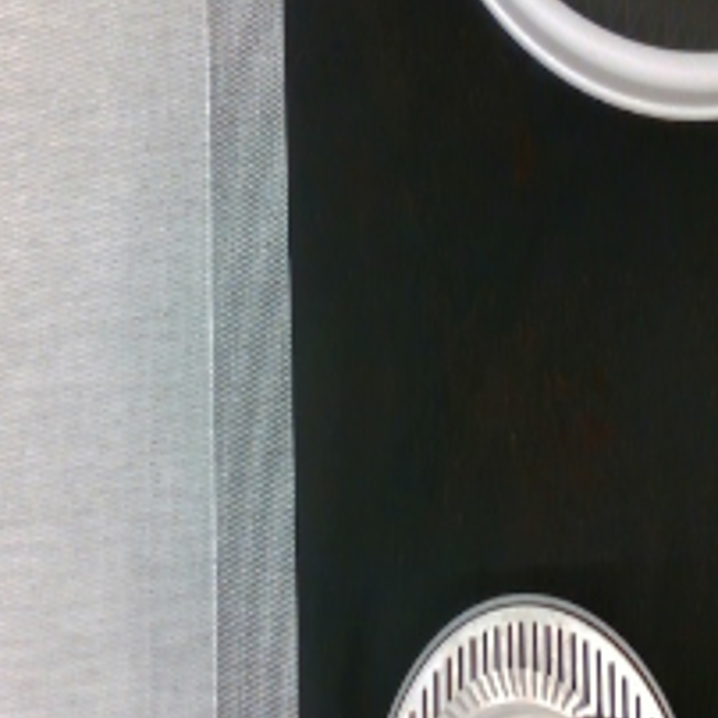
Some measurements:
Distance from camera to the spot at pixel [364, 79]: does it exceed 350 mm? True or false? True
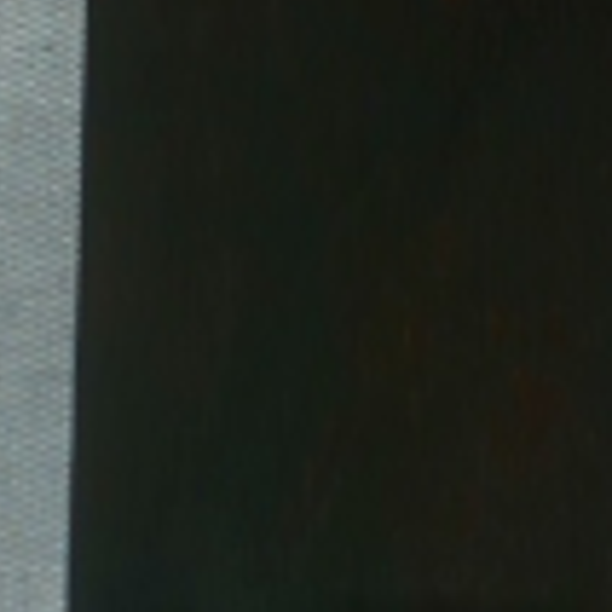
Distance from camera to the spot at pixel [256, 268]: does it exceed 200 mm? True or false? True
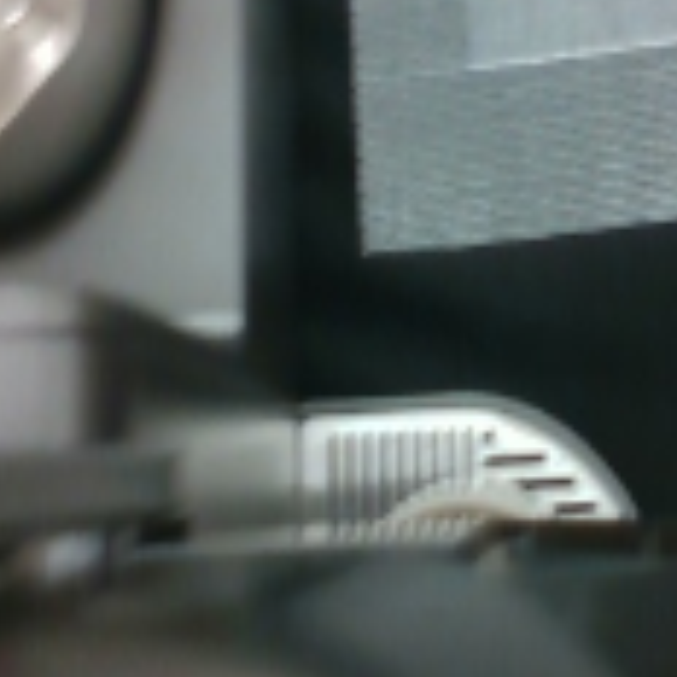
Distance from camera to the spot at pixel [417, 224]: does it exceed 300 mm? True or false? True
